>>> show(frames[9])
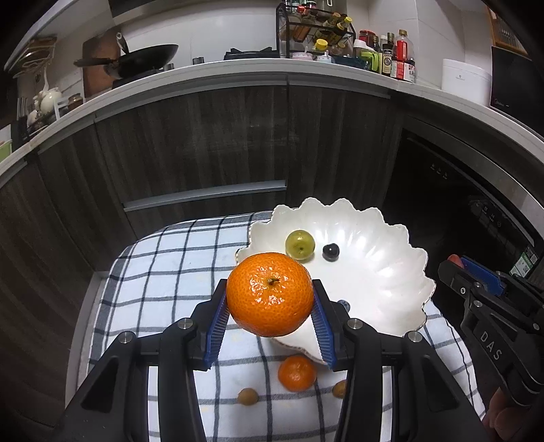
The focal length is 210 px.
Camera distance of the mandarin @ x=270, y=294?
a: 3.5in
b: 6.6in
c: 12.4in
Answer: a
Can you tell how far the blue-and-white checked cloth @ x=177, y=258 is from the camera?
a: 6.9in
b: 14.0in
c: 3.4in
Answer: b
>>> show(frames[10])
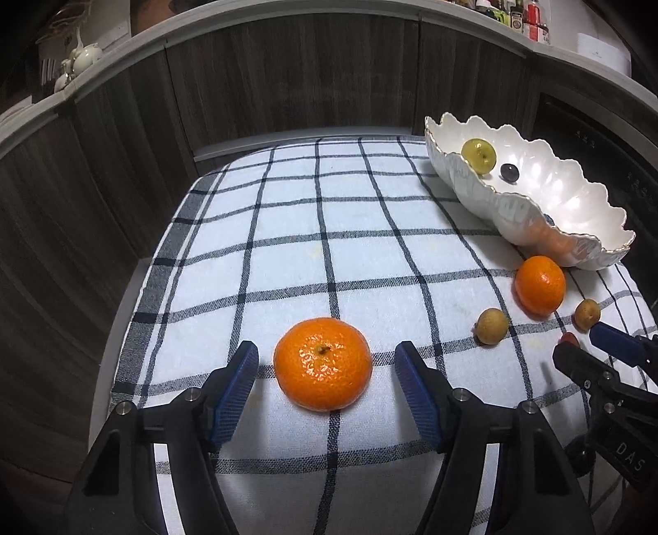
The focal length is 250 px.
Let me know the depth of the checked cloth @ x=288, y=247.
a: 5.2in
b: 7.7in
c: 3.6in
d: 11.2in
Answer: b
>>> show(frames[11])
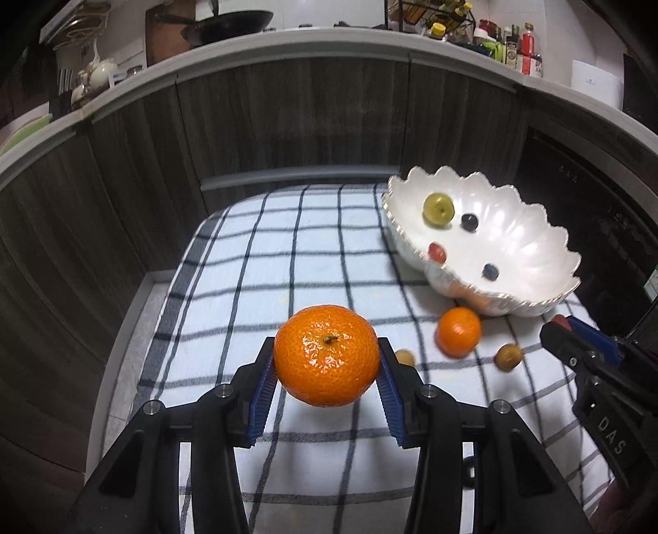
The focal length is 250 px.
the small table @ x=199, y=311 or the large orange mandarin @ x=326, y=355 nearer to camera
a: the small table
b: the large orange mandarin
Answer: b
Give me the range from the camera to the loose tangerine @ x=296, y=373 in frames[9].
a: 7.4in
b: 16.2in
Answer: a
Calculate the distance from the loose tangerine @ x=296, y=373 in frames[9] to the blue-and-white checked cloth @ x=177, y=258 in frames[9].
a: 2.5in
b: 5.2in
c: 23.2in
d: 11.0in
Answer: d
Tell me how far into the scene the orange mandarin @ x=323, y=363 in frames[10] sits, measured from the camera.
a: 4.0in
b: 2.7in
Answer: a
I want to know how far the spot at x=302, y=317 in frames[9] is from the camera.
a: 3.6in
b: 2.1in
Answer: a
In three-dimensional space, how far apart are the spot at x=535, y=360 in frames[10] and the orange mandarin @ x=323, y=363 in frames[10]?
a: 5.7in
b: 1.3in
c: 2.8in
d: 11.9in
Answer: a
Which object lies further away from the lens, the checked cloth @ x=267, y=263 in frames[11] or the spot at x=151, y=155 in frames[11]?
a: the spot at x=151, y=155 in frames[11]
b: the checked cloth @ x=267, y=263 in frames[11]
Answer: a
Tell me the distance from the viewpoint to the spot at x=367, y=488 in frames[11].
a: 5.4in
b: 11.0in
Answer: a
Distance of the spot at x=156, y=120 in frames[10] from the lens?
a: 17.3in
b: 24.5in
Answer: a
